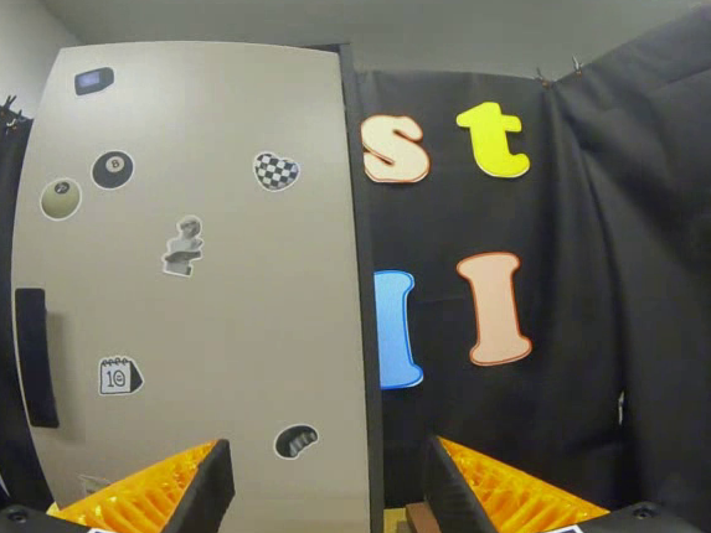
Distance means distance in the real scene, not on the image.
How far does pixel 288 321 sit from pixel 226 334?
0.209 feet

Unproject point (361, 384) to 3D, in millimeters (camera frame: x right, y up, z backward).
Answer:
(8, -142, -399)

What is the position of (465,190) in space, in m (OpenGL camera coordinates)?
(0.299, 0.233, -1.016)

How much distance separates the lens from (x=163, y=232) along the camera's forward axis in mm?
342

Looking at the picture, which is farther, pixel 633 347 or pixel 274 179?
pixel 633 347

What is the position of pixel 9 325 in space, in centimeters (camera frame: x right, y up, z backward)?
(-80.5, -14.8, -64.9)

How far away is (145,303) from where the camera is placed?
12.87 inches

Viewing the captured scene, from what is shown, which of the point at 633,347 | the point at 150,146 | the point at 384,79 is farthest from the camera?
the point at 384,79

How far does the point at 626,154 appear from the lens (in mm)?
829

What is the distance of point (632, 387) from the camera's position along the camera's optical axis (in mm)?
729

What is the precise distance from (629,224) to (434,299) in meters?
0.56

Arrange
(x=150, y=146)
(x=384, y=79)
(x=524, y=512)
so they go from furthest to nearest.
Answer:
1. (x=384, y=79)
2. (x=150, y=146)
3. (x=524, y=512)

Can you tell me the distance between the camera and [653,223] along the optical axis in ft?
2.45

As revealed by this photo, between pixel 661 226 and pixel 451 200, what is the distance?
558mm

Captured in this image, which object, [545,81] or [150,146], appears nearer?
[150,146]

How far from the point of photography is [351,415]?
15.36 inches

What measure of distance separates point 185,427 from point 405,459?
2.290ft

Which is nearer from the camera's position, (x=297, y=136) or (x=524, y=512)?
(x=524, y=512)

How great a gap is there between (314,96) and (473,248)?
672 mm

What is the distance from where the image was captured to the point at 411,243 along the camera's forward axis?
0.97 meters

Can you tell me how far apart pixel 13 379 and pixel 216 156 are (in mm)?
811

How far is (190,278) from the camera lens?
347 millimetres

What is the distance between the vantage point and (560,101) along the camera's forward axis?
1065 mm
